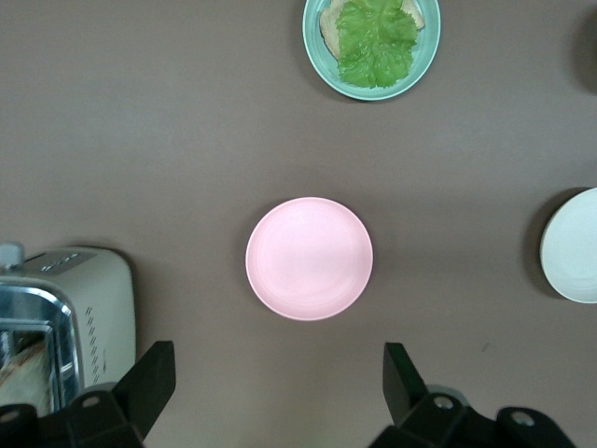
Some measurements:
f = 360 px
**Question:** To find the toaster in a copy of this photo flipped top-to-bottom, should you look on the right or left? Answer in JSON.
**Answer:** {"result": "left"}

**Question:** For a person standing where the camera is and facing the same way, which hand, left or right, is farther from the toaster? Answer in JSON.
**Answer:** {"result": "right"}

